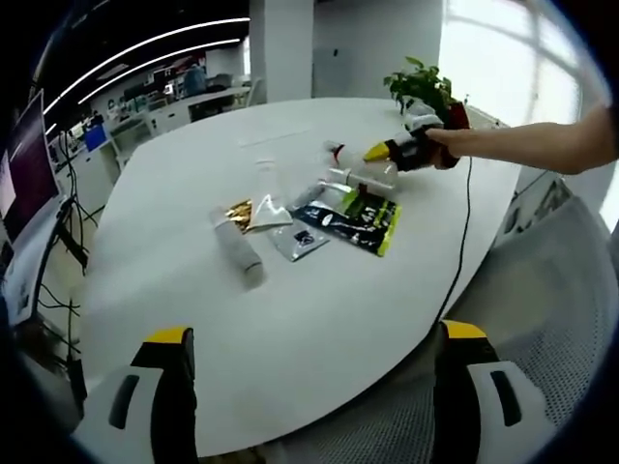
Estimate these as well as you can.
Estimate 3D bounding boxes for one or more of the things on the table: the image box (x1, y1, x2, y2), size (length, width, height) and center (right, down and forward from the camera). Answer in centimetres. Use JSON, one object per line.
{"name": "white plastic bottle", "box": [210, 208, 264, 287], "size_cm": [11.6, 3.0, 2.7], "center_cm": [-9.9, 1.6, 25.2]}

